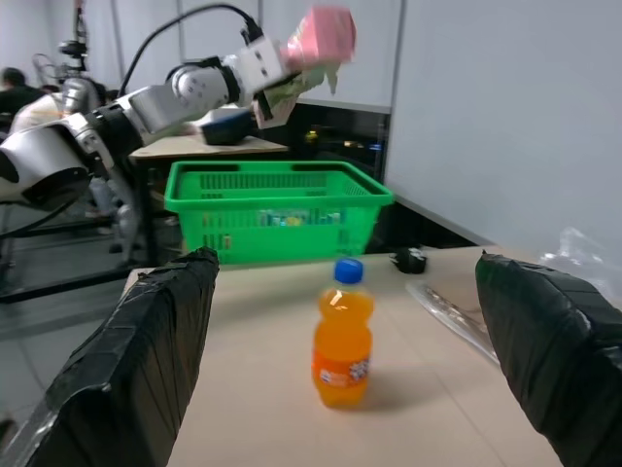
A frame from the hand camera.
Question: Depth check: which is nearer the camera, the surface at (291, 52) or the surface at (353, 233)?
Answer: The surface at (291, 52).

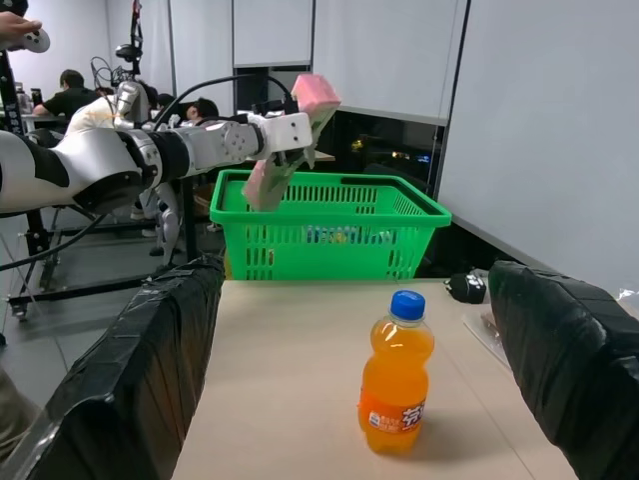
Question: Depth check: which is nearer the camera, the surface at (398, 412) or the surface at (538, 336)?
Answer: The surface at (538, 336).

